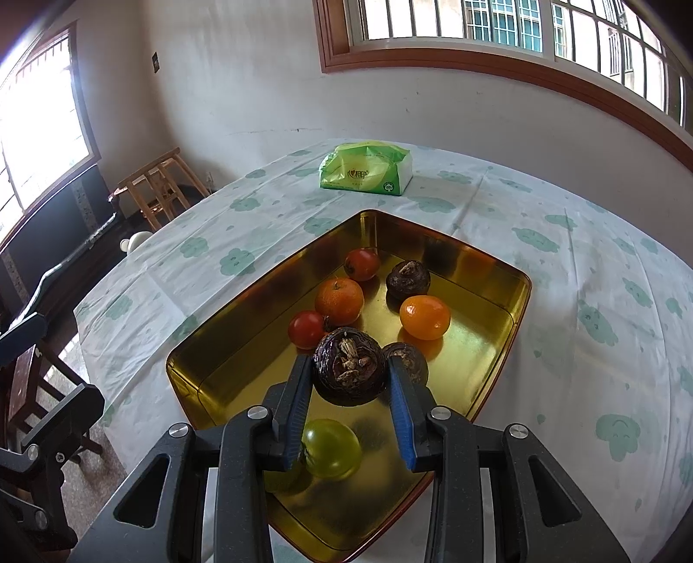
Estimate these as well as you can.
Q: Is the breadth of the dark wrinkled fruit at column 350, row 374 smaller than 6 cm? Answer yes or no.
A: Yes.
